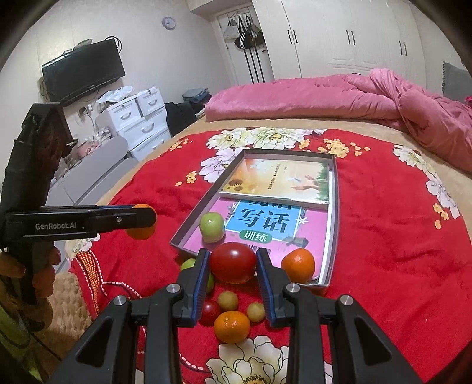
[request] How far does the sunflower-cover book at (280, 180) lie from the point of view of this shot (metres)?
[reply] About 0.346 metres.
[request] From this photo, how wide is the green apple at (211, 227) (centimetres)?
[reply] 3.7 centimetres wide.
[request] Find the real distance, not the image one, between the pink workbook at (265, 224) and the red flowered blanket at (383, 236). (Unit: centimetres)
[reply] It comes to 19.3 centimetres.
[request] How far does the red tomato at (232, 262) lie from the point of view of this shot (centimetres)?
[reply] The red tomato at (232, 262) sits about 10.5 centimetres away.
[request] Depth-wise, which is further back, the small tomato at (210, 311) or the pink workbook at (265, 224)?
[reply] The pink workbook sits farther back.
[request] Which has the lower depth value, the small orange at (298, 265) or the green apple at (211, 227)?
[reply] The closer one is the small orange.
